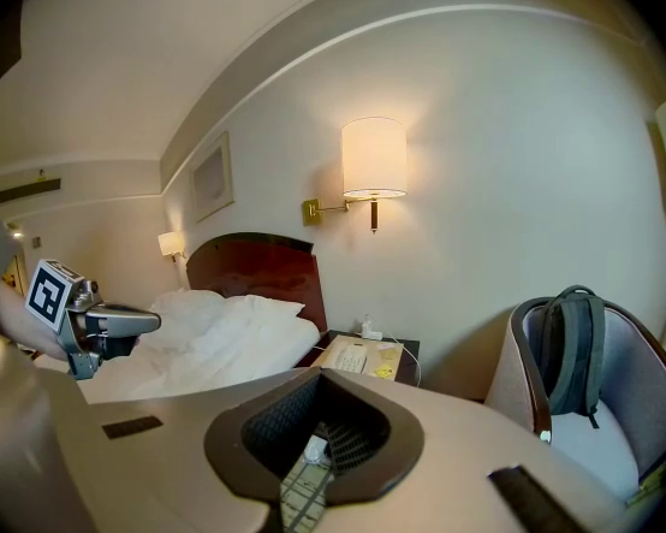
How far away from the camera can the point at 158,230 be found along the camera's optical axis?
2029mm

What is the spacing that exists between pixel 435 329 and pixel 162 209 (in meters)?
3.571

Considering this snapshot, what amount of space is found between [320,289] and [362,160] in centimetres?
68.7

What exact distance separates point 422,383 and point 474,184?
0.995 metres

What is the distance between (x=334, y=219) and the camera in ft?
2.931

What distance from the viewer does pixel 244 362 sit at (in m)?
0.595

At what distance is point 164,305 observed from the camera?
49.05 inches

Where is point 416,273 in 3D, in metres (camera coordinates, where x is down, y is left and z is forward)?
(0.030, -0.369, 0.769)

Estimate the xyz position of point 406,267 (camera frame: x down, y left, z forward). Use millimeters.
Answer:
(4, -329, 784)

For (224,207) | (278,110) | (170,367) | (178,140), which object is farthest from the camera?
(178,140)

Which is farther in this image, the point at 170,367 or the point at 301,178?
the point at 301,178

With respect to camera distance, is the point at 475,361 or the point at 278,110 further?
the point at 278,110

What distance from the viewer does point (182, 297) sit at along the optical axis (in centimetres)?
132.9

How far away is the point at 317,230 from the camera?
3.113 ft

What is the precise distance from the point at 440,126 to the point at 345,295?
0.895 meters

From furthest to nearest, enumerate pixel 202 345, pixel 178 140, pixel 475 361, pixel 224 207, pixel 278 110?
pixel 178 140
pixel 224 207
pixel 278 110
pixel 475 361
pixel 202 345

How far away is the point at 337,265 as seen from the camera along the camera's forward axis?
3.086 ft

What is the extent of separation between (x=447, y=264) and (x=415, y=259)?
13.9cm

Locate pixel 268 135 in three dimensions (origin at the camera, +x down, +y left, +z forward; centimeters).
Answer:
(-82.6, 38.8, 96.0)

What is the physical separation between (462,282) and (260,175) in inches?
49.47

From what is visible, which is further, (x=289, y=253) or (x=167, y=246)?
(x=167, y=246)

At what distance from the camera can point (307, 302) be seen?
41.78 inches

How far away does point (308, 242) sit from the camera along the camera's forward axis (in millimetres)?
992
